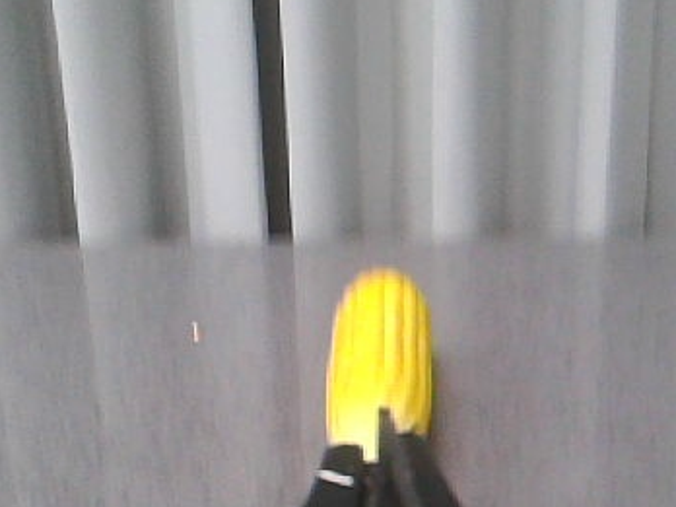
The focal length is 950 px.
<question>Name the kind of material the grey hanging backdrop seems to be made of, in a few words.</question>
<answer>Fabric, like a curtain</answer>
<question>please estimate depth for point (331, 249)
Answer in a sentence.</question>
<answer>The depth is 74.2 centimetres.</answer>
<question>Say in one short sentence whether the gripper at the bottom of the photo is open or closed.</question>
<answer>The gripper looks closed or nearly closed.</answer>
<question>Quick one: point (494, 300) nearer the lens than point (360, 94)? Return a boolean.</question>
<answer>true</answer>
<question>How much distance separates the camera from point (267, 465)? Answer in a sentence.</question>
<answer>I'd say 41.3 centimetres.</answer>
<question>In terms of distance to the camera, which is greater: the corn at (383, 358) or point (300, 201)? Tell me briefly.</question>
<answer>Looks like point (300, 201).</answer>
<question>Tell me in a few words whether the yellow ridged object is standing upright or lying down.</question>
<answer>Lying down</answer>
